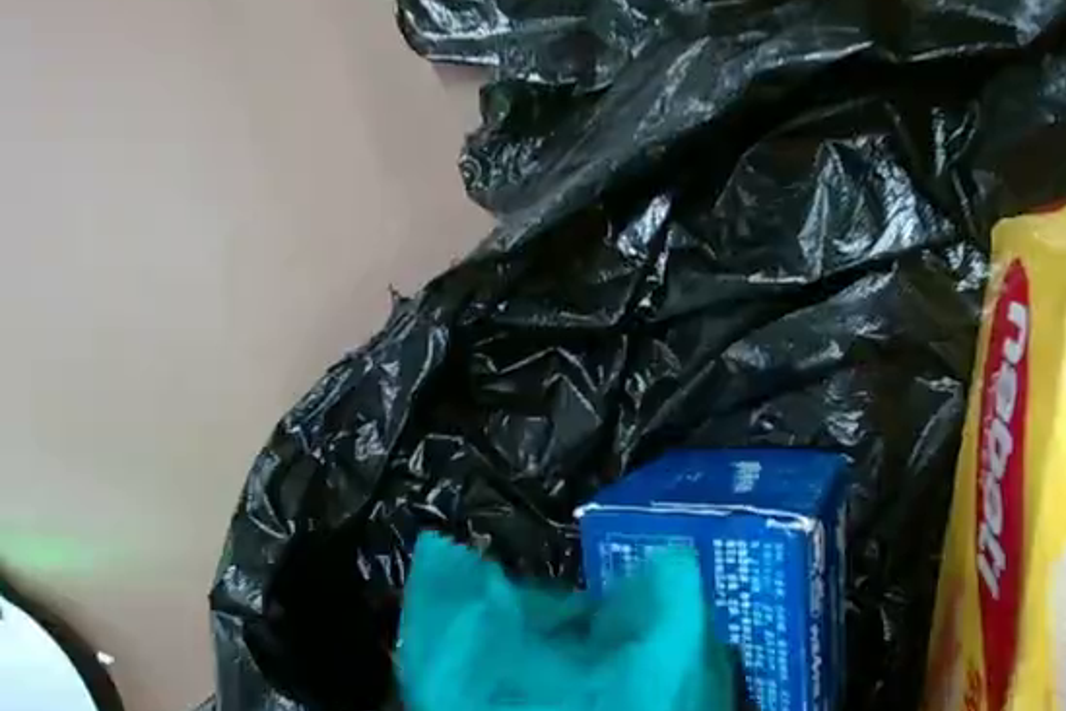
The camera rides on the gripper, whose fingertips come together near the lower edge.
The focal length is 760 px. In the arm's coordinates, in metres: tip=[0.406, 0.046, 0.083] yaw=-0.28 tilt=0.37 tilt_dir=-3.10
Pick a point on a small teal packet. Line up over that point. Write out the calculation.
Small teal packet: at (554, 706)
Going straight down, the gripper lands at: (584, 676)
Error right in the picture: about 0.012 m (measured parallel to the ground, though from here the point appears left of the landing spot)
Error up in the picture: about 0.018 m (measured parallel to the ground, though from here the point appears below the landing spot)
Picture right, in the arm's axes = (cos(yaw), sin(yaw)) = (cos(-0.28), sin(-0.28)) = (0.961, -0.276)
Picture up, in the arm's axes = (-sin(yaw), cos(yaw)) = (0.276, 0.961)
Move = error right * picture right + error up * picture up = 0.012 * (0.961, -0.276) + 0.018 * (0.276, 0.961) = (0.017, 0.014) m
Goal = tip + move = (0.406, 0.046) + (0.017, 0.014) = (0.423, 0.060) m
Length of the move = sqrt(0.017^2 + 0.014^2) = 0.022 m
Lined up before the move (within 0.02 m)? 0.022 >= 0.02, so no
